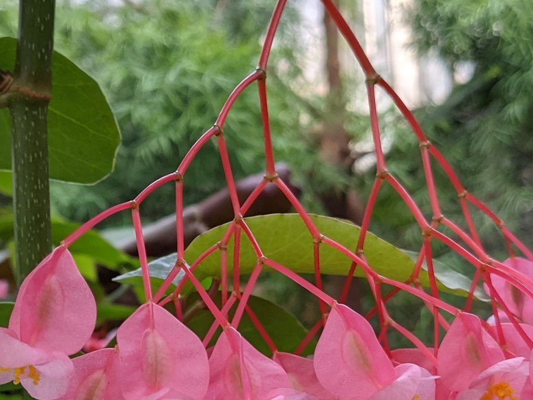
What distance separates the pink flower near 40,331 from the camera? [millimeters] approximately 274 millimeters
